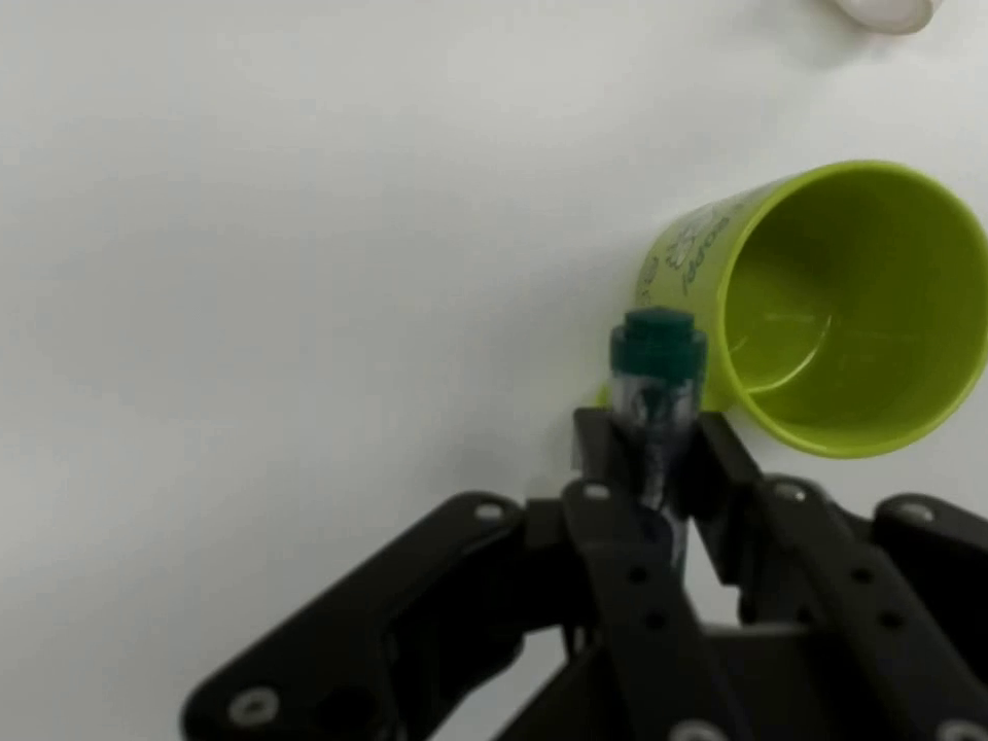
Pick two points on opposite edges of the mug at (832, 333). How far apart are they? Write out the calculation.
Real size ≈ 8.5 cm
Edges: (780, 180), (873, 455)
Size in the image = sqrt((873 - 780)^2 + (455 - 180)^2) = 290 px
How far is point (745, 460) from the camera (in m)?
0.143
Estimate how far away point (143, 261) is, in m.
0.286
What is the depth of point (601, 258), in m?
0.304
